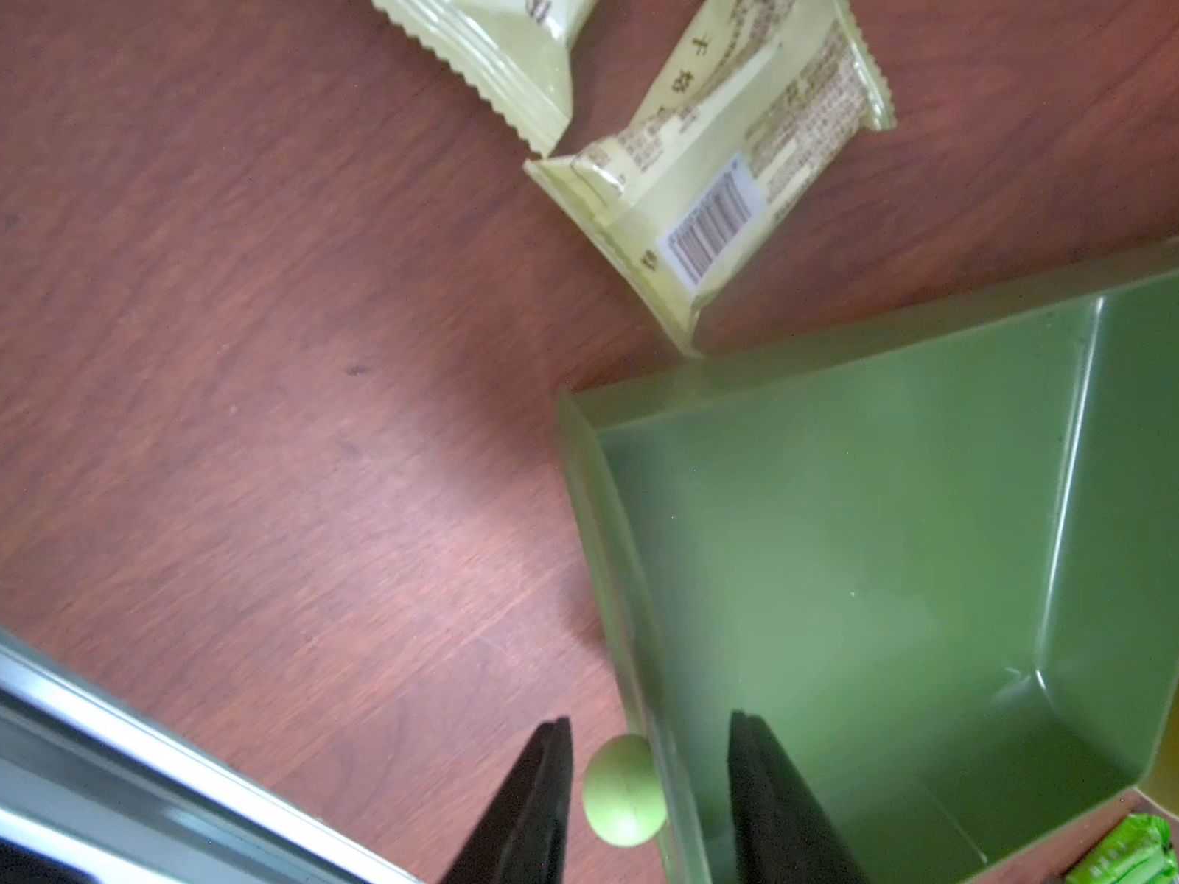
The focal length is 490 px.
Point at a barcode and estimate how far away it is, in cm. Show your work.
Pixel: (732, 200)
Edges: (674, 269), (753, 181)
Size in pixels = sqrt((753 - 674)^2 + (269 - 181)^2) = 118 px
True size: about 2.7 cm
Depth = focal length * true size / size in pixels = 490 * 2.7 / 118 = 11.2 cm
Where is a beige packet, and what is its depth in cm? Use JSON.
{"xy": [771, 84], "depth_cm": 10.7}
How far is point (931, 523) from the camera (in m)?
0.18
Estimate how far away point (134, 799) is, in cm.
14.0
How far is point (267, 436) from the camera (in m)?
0.12
